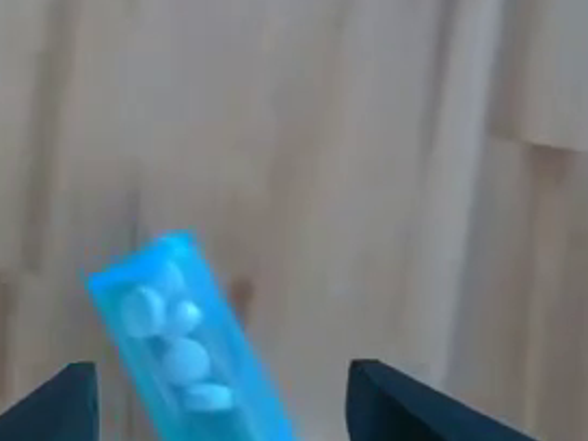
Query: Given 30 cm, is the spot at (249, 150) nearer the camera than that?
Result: Yes
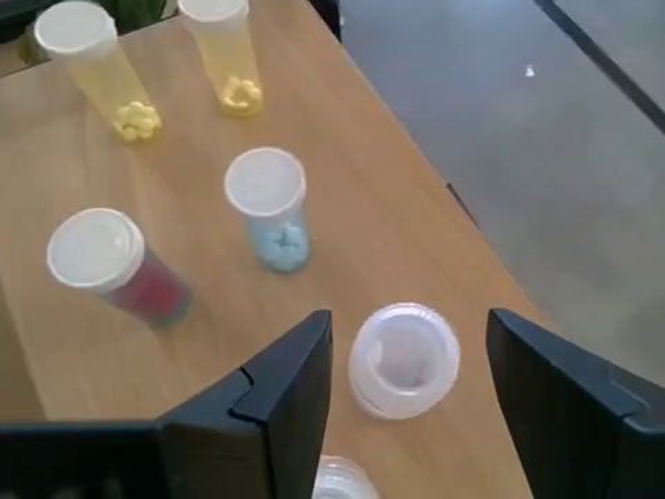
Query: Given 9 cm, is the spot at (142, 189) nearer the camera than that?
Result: No
